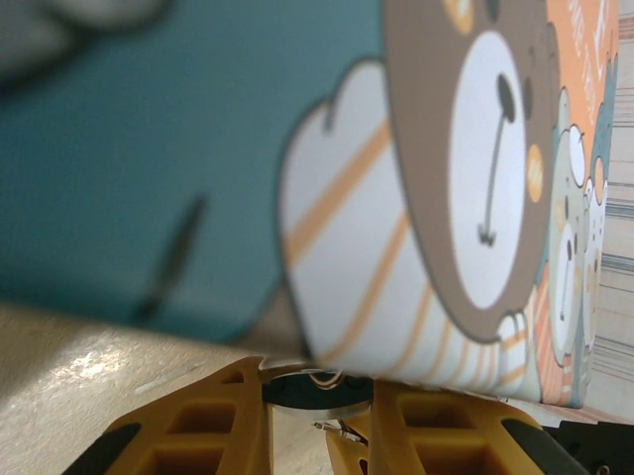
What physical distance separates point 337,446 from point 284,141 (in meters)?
0.096

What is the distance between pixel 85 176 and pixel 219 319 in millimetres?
17

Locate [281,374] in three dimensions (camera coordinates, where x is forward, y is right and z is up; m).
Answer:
(0.079, -0.006, -0.028)

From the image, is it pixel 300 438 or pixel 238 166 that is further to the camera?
pixel 300 438

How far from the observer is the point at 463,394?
0.071m

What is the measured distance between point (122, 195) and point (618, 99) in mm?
646

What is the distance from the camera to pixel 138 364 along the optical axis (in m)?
0.112

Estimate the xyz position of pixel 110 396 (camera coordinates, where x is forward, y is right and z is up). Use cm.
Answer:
(10.8, -5.7, -4.5)

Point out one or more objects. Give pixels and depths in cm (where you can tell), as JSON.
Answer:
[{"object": "lock", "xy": [315, 393], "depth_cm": 7.7}, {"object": "tin", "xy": [396, 198]}]

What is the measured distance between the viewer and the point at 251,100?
0.038 metres

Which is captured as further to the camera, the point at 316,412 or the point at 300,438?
the point at 300,438

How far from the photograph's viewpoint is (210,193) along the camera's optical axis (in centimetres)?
3.7

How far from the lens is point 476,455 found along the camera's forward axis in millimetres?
58

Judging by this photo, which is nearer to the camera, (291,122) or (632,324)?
(291,122)

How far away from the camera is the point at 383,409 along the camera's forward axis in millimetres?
67

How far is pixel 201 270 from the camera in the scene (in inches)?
1.44

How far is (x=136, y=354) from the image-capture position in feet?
0.365
